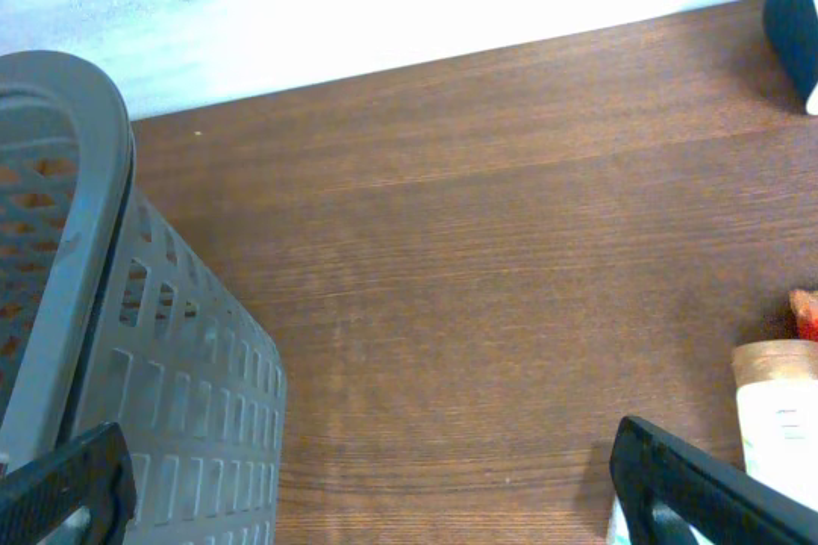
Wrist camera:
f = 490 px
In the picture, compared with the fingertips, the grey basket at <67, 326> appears higher.
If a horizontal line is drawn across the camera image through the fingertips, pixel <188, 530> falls below it.
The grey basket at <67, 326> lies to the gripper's left.
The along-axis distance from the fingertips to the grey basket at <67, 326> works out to 4.9 cm.
